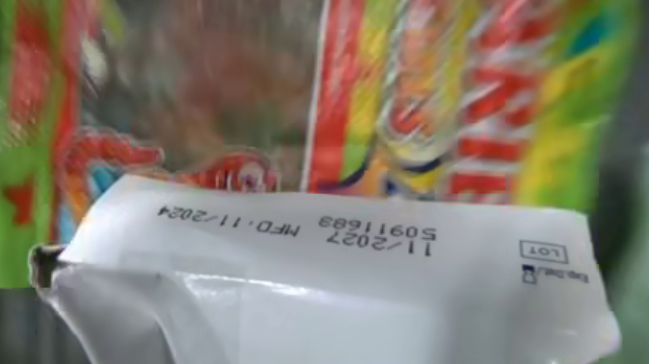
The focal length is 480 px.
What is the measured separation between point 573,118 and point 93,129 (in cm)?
13.3

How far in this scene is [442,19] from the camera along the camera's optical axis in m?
0.120

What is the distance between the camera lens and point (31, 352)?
5.95 inches

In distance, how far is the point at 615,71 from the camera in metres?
0.140

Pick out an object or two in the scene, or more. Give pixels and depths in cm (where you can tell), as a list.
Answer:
- colourful snack bag (436, 68): 12.1 cm
- white packet (332, 319)

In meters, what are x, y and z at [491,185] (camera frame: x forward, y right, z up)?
(0.125, 0.044, -0.001)

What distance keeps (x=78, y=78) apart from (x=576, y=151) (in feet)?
0.461

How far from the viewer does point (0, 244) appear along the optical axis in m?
0.142

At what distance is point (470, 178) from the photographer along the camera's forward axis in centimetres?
12.4

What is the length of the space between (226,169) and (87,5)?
61 mm

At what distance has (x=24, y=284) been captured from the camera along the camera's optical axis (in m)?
0.145

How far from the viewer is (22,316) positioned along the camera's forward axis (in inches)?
5.95

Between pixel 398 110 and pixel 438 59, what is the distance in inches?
0.63

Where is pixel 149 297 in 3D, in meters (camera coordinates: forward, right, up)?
(0.079, -0.030, -0.019)

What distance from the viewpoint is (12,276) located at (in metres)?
0.144
